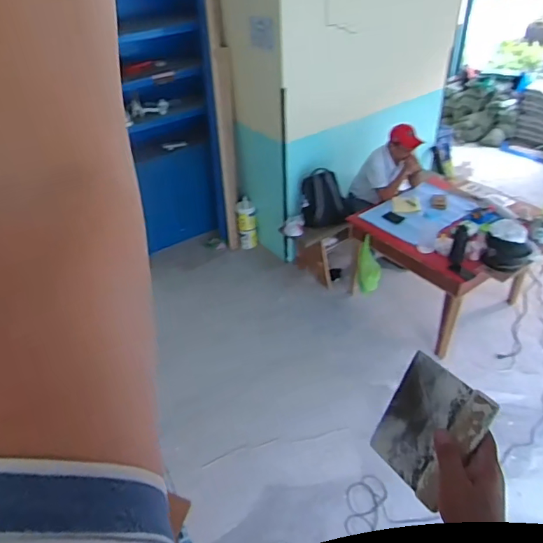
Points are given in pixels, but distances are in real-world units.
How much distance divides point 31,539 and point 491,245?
2.841 metres

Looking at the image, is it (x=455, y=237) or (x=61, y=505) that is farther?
(x=455, y=237)

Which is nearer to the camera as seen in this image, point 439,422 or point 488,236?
point 439,422

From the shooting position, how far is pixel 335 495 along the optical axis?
249.4 cm

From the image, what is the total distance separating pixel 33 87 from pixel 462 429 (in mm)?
519

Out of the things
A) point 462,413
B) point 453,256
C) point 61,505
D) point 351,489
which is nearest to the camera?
point 61,505

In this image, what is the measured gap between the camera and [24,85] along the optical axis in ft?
0.569

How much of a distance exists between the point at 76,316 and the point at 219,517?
2782mm

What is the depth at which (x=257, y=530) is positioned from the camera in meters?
2.553

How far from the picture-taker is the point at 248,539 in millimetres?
2534

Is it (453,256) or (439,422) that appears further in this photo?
(453,256)

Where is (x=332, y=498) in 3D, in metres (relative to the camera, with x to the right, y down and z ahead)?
(0.315, 1.180, 2.494)

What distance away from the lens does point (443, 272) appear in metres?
2.818

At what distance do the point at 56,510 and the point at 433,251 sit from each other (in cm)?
286.9

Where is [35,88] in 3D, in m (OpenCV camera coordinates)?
(-0.087, -0.067, 0.177)

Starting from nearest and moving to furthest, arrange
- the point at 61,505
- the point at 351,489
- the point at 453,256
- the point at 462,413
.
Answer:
the point at 61,505 → the point at 462,413 → the point at 351,489 → the point at 453,256

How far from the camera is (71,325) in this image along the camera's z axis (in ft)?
0.638

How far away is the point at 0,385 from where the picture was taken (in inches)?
6.76

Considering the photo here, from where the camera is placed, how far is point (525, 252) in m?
2.590

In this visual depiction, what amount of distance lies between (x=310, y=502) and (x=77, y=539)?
8.657ft

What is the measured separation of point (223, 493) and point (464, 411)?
247.0cm

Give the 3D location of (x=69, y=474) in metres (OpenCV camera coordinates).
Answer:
(-0.069, 0.069, 0.163)

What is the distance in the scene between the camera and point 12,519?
0.156 meters
